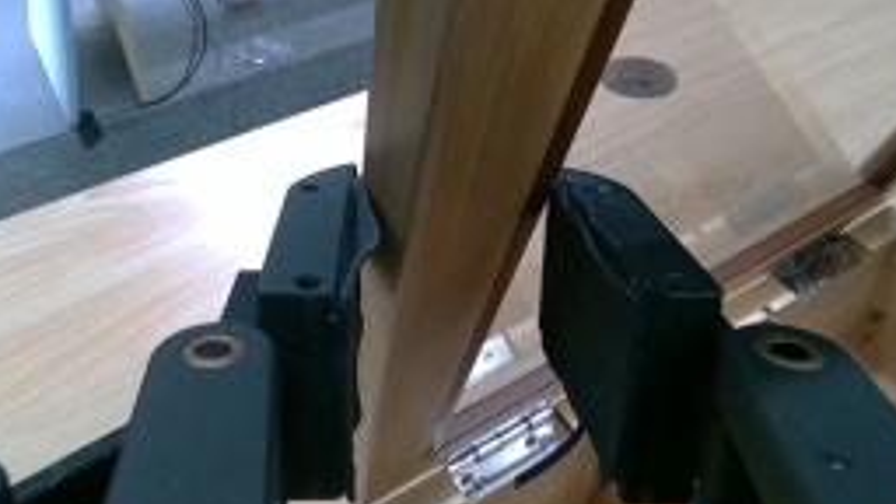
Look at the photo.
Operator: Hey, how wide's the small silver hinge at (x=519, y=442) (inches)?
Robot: 0.6 in
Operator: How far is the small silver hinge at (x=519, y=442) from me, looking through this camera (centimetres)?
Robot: 22.6 cm
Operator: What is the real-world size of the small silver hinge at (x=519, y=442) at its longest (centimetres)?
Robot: 3.9 cm
